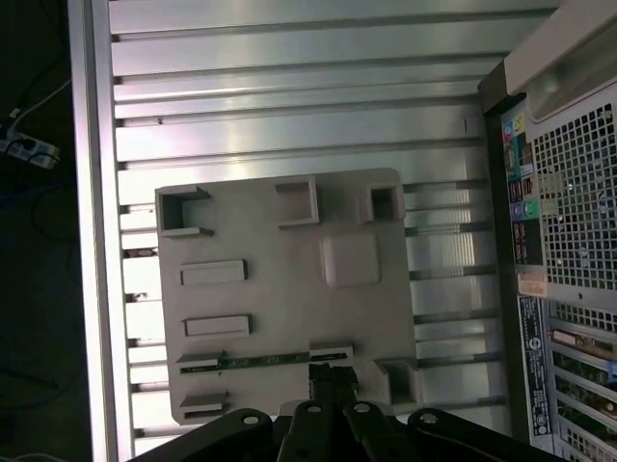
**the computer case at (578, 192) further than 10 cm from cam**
Yes.

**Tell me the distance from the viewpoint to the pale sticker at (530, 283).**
30.9 cm.

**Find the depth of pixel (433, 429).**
10.9 cm.

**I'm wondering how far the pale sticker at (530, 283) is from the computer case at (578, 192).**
8.9 cm.

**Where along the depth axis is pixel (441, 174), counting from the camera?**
34.9 cm.

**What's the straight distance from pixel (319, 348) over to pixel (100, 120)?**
28.1 cm.

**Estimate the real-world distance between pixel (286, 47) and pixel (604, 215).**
28.5 cm.

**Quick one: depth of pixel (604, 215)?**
23.2 cm.

